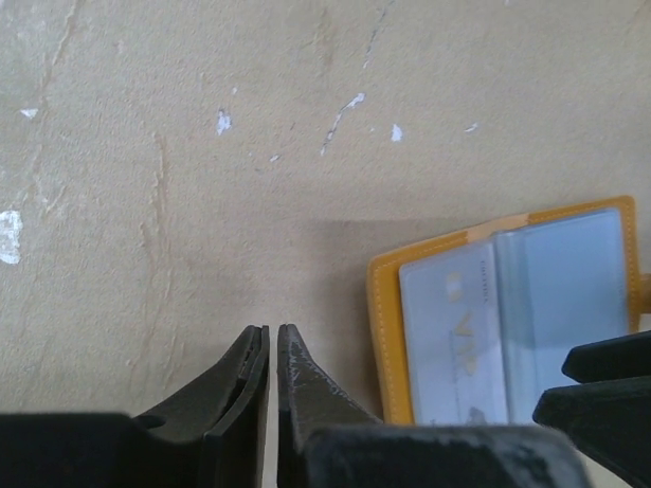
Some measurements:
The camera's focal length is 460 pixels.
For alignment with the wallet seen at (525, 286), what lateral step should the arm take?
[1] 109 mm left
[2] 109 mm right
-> [2]
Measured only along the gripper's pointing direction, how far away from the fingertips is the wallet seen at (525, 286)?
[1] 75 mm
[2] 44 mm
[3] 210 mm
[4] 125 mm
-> [2]
